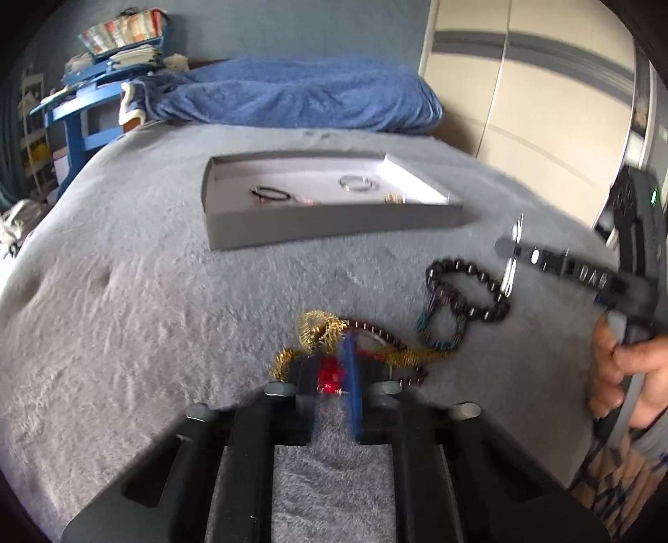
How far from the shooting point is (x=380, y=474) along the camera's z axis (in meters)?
0.092

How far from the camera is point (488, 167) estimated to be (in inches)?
30.81

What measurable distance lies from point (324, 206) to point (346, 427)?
0.169 m

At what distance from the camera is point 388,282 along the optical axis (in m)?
0.205

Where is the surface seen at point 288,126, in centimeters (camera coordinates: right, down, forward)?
(-17.6, -57.4, 86.1)

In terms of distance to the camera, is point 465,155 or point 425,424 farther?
point 465,155

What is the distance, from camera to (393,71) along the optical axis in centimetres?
91.8

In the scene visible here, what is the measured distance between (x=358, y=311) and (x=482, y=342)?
0.098 meters

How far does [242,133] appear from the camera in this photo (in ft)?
1.981

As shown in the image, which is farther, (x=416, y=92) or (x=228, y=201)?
(x=416, y=92)

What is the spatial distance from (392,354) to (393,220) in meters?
0.152

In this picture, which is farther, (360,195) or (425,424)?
(360,195)

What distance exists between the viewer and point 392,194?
0.353 metres

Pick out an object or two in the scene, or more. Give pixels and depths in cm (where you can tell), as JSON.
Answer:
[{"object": "black bead bracelet", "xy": [472, 293]}, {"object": "beige wardrobe", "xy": [522, 84]}, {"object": "shallow grey-and-white box", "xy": [334, 224], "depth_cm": 23.2}, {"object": "blue blanket", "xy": [292, 96], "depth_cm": 81.8}]

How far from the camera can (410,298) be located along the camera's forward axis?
192 mm

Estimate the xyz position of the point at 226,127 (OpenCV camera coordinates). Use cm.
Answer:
(-36.5, -50.7, 71.6)

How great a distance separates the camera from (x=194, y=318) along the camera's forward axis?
0.149 metres

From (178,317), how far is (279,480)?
0.391 feet
